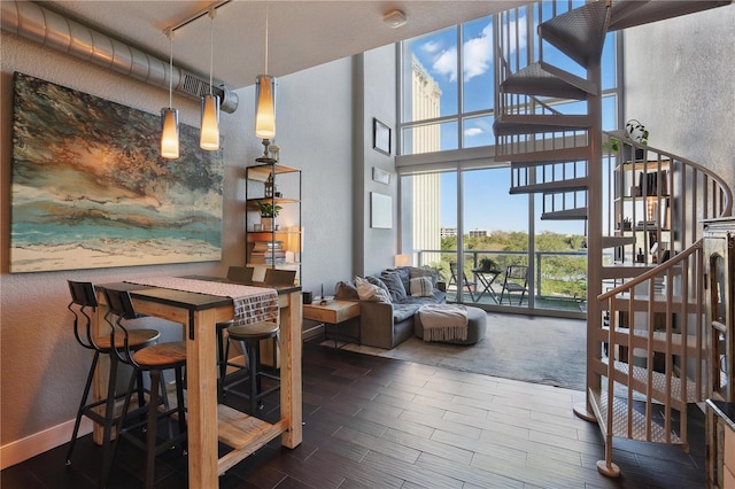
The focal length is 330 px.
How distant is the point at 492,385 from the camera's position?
2.92 meters

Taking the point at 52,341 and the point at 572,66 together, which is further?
the point at 572,66

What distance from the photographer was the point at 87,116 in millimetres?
2182

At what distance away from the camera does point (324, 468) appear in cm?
187

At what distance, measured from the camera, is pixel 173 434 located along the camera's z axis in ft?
7.14

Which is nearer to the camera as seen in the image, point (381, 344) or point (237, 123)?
point (237, 123)

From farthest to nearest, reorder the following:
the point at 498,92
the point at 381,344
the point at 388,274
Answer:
the point at 388,274 → the point at 381,344 → the point at 498,92

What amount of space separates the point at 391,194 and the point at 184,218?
4.12 m

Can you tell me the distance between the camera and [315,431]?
87.7 inches

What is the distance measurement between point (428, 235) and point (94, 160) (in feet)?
17.7

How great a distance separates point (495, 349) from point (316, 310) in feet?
7.05

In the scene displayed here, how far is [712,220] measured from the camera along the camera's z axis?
5.29ft

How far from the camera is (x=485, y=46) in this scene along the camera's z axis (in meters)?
6.09

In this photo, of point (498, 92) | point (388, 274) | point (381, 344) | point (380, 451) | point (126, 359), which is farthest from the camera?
point (388, 274)

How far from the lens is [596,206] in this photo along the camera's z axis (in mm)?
2545

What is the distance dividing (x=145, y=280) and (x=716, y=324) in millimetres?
3432

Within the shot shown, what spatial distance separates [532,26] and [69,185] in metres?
4.45

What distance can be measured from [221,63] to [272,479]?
2901mm

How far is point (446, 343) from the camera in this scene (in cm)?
409

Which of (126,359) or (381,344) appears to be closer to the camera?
(126,359)

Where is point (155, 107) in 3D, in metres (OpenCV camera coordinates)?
(-1.67, -1.08, 2.58)

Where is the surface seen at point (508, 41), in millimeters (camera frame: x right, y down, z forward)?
(1285, -1851, 3000)

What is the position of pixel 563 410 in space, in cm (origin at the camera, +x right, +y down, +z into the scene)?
(148, 126, 249)
